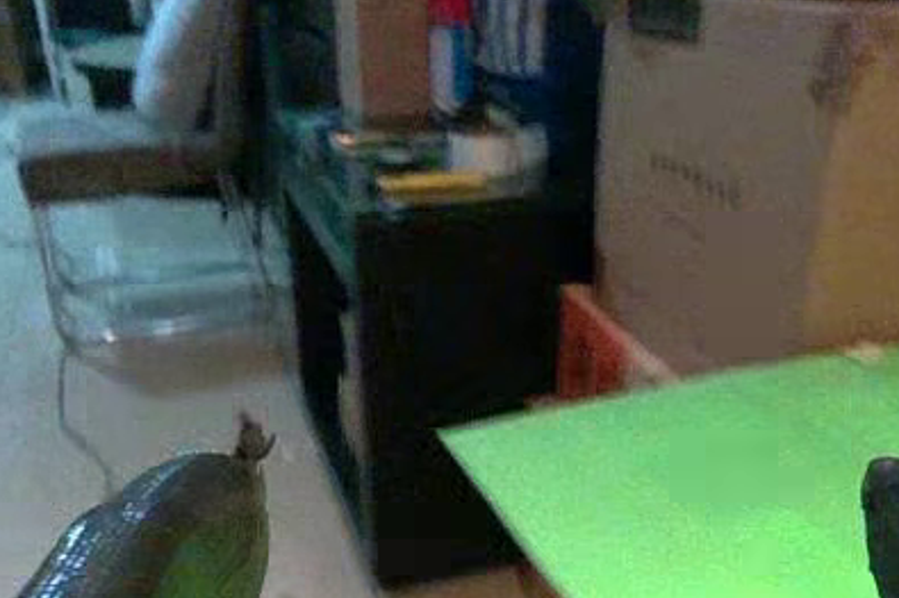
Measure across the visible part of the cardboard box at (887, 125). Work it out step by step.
Actual size: about 25.1 cm
Opposite edges: (884, 340), (889, 1)
Size in the image = sqrt((889 - 884)^2 + (340 - 1)^2) = 339 px
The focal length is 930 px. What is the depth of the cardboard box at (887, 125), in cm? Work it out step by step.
Distance = focal length * actual size / size in the image = 930 * 25.1 / 339 = 68.9 cm
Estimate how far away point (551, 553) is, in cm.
47.6
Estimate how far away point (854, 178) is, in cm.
64.9
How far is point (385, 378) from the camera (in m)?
1.02
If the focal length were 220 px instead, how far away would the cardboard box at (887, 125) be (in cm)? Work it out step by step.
Distance = focal length * actual size / size in the image = 220 * 25.1 / 339 = 16.3 cm
